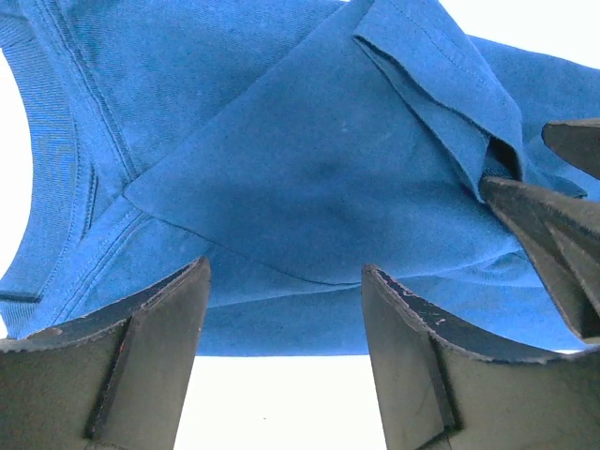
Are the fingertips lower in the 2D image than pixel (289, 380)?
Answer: No.
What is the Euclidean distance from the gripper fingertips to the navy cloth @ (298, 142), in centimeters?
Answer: 6.3 cm.
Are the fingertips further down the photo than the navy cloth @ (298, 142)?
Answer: Yes.
